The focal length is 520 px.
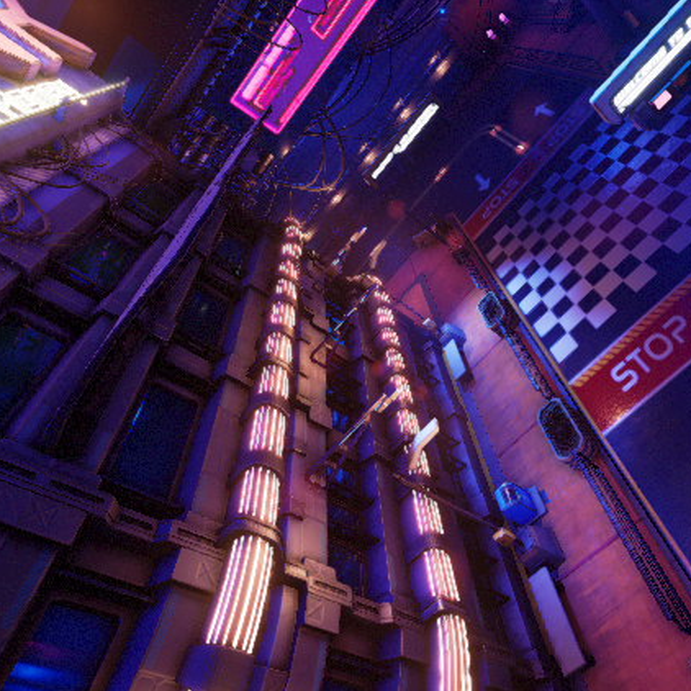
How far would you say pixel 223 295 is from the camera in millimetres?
17170

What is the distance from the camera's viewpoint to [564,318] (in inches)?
765

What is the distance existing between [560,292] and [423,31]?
109ft

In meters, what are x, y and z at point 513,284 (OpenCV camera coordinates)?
(7.90, -2.90, 23.51)

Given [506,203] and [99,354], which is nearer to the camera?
[99,354]

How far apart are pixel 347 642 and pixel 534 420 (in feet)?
34.2

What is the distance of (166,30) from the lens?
52.8m

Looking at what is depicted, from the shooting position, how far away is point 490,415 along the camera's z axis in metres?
20.0

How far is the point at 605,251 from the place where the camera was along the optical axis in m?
19.3

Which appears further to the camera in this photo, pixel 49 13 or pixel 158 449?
pixel 49 13

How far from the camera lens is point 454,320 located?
25.9m

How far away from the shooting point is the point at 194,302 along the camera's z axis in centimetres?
1620

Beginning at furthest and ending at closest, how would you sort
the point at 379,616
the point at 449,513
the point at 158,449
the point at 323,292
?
1. the point at 323,292
2. the point at 449,513
3. the point at 158,449
4. the point at 379,616

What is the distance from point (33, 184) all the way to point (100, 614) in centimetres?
1014

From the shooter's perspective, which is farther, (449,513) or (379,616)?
(449,513)

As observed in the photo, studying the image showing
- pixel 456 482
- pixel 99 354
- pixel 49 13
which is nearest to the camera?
pixel 99 354

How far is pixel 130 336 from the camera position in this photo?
38.7 ft

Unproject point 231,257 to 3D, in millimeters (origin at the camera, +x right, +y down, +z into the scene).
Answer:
(-4066, -3304, 19872)

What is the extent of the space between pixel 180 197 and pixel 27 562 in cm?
1530

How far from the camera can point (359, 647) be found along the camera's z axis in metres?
10.5

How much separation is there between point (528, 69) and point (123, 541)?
1541 inches

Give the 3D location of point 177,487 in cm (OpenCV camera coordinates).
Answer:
(-316, 270, 1086)

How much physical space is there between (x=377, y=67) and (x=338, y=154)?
10357 millimetres
